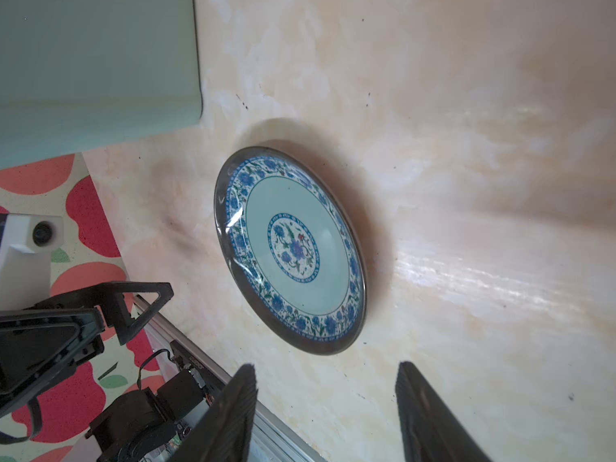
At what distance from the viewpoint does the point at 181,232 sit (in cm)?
35.5

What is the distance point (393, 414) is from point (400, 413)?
13.8cm

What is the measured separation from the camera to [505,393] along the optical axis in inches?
5.46

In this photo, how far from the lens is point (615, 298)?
0.10 m

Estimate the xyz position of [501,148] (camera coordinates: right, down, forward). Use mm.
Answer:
(77, -31, 103)

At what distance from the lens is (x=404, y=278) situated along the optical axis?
155 millimetres

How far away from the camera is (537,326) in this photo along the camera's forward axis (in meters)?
0.12

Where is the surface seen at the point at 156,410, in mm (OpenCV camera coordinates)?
(-234, 261, 449)

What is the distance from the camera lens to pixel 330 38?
0.14m

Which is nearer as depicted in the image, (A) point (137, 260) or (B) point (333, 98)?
(B) point (333, 98)

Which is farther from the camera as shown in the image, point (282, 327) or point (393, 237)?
point (282, 327)

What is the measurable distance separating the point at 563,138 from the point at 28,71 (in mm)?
241

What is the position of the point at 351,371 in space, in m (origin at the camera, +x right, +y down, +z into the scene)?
(0.036, 0.106, 0.222)

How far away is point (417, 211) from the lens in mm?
136

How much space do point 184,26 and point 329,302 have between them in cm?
21.0

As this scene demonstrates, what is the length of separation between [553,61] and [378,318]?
149 mm

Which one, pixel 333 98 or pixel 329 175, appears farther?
pixel 329 175

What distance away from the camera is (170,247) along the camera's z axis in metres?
0.40

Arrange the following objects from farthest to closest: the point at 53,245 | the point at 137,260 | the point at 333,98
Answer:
the point at 137,260
the point at 53,245
the point at 333,98

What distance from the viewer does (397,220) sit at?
0.14 meters

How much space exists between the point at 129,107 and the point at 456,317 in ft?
0.77

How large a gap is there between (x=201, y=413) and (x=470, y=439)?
577mm

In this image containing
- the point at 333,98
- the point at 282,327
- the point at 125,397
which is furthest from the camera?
the point at 125,397
